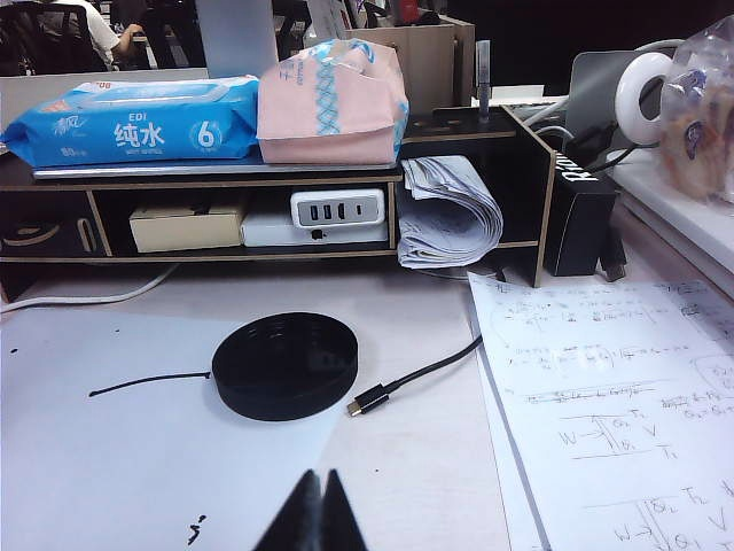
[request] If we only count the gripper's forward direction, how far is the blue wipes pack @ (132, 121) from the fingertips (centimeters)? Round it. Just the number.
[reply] 34
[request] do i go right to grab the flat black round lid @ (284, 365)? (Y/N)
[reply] N.
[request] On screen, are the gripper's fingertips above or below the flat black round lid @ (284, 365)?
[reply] Below.
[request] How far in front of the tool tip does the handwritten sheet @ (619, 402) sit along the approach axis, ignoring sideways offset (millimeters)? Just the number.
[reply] 181
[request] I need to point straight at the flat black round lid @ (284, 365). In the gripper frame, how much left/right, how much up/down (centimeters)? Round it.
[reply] 6 to the left, then 16 down
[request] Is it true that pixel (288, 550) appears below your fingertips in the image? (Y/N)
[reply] Y.
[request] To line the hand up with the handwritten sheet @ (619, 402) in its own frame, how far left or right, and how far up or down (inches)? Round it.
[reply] 6 to the right, then 6 down
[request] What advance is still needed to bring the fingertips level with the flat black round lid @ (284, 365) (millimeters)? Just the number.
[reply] 215
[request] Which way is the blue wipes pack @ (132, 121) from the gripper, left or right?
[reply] left
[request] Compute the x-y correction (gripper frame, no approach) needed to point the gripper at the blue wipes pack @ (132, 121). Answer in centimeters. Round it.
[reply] 19 to the left, then 3 down
